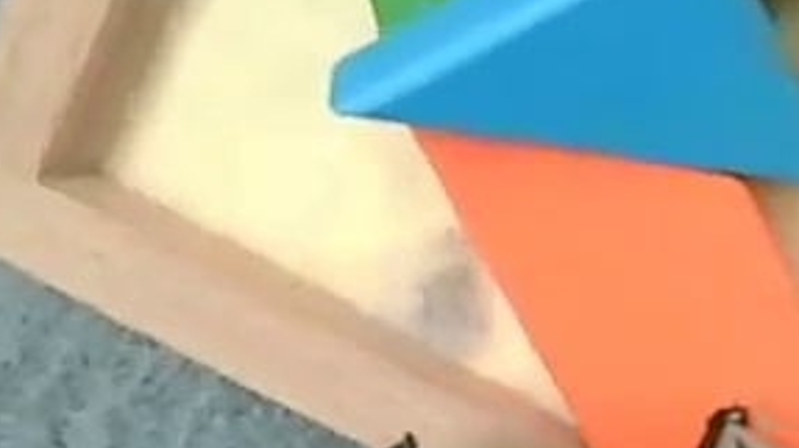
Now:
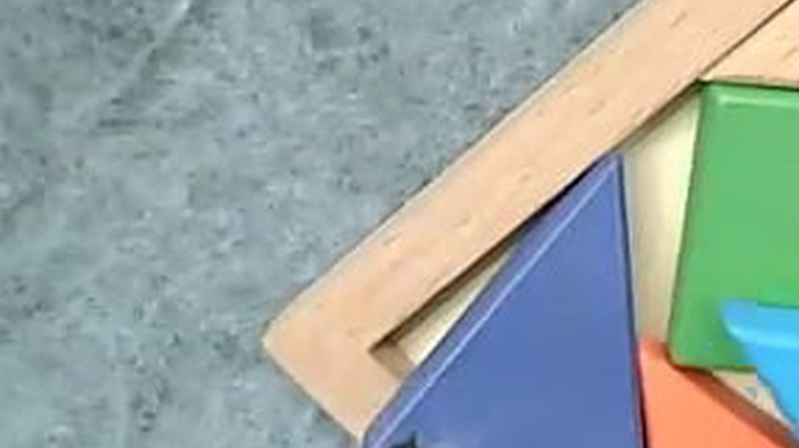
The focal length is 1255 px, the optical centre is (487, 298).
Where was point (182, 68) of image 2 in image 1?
out of view
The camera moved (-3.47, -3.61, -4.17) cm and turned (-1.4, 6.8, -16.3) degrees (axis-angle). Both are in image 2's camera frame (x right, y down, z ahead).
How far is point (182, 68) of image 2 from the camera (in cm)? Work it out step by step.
Match in image 1: out of view, so can't triangulate
Depth by eye ≈ 15.5 cm
